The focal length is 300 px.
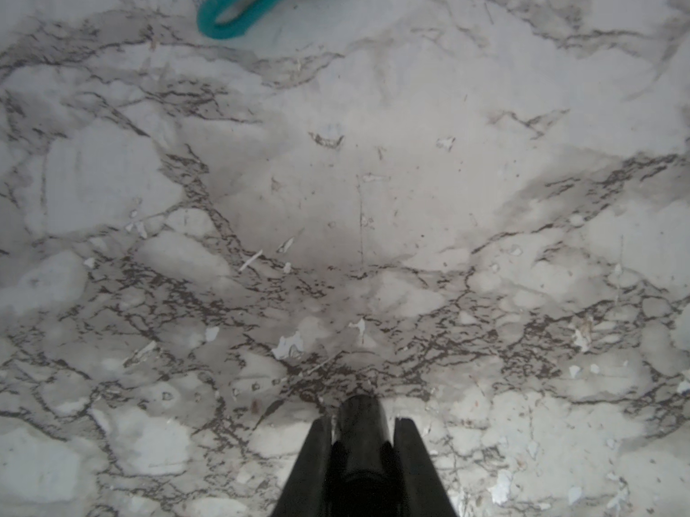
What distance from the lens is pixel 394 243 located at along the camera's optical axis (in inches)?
4.78

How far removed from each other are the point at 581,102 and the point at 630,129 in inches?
0.93

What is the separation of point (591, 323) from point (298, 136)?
0.458ft

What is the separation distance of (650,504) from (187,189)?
0.733 ft

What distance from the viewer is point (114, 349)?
0.12m

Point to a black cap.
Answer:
(360, 447)

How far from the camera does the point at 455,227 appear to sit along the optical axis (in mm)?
122

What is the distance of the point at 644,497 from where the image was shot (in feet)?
0.39

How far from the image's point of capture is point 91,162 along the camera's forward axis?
121 mm

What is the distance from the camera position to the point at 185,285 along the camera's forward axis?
0.395 feet

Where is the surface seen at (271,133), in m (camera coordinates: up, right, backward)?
(0.046, -0.029, -0.122)

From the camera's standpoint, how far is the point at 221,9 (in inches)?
4.31

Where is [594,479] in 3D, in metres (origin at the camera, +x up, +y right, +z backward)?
(-0.085, 0.102, -0.120)

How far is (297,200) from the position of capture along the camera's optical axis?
0.12m

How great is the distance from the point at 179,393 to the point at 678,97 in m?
0.23
